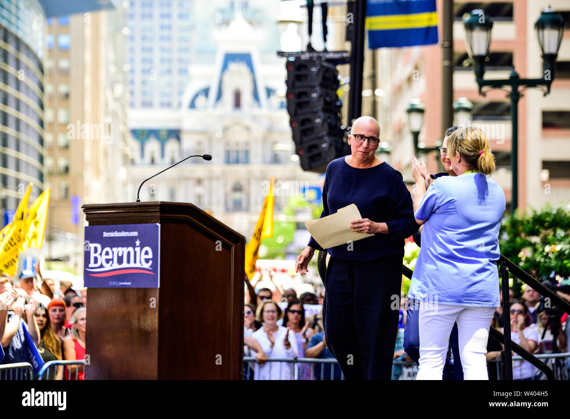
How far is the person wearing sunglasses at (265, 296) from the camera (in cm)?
1078.1
